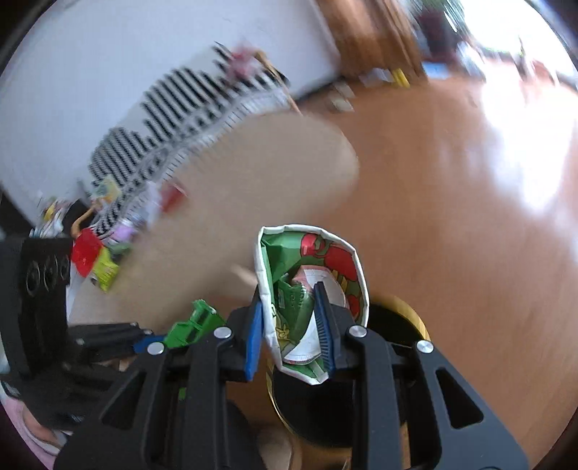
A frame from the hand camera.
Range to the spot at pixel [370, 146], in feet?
3.2ft.
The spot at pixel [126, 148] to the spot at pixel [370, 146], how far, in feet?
5.5ft.
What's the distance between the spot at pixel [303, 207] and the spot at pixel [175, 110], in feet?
5.3ft.
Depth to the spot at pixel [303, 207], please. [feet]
0.7ft.
